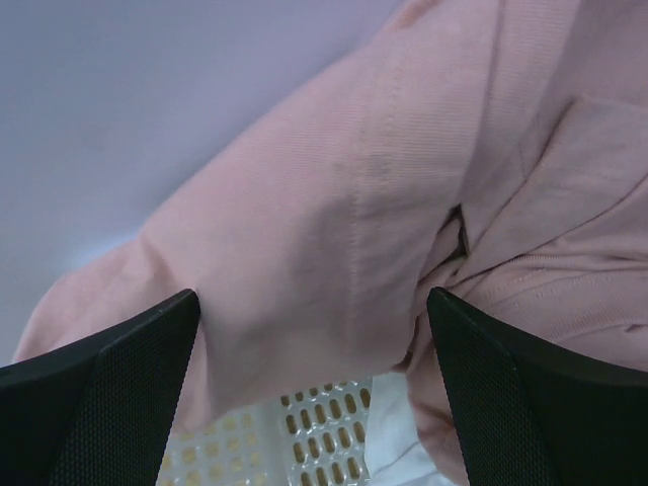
(1) please estimate depth for pixel [483, 257]
In inches, please. Tell me briefly.
Solution: Maybe 5.7 in.
(2) please estimate depth for pixel [264, 266]
In inches, please. Tell me briefly.
Solution: Maybe 4.9 in.
(3) please estimate depth for pixel [598, 85]
In inches, please. Tell me briefly.
Solution: Maybe 4.7 in.
